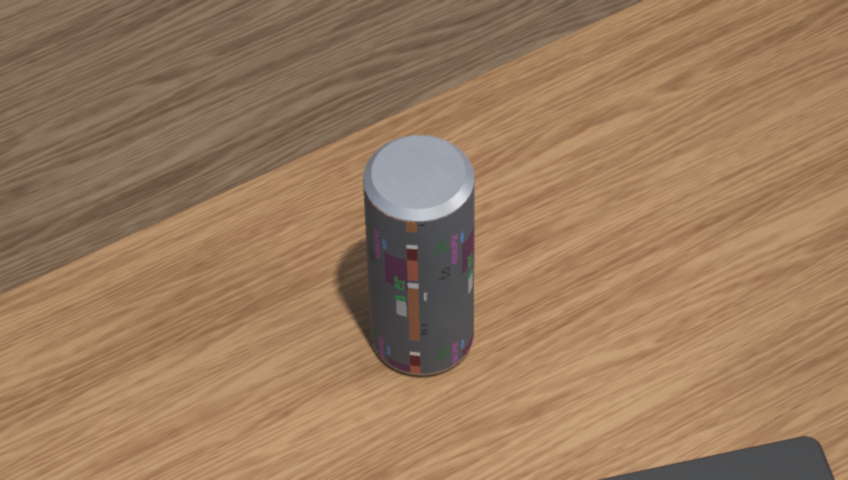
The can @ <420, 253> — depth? about 4.2 feet
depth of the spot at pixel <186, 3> about 8.2 feet
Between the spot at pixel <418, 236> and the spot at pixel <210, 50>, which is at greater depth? the spot at pixel <210, 50>
